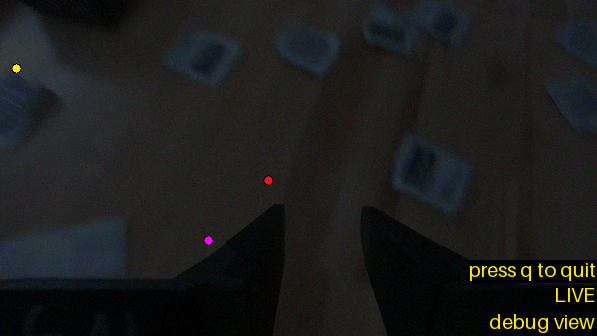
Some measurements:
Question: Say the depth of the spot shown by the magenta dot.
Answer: 21.4 cm

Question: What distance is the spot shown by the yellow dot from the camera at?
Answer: 26.2 cm

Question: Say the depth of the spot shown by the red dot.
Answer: 23.5 cm

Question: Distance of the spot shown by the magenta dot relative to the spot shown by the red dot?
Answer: 6.2 cm

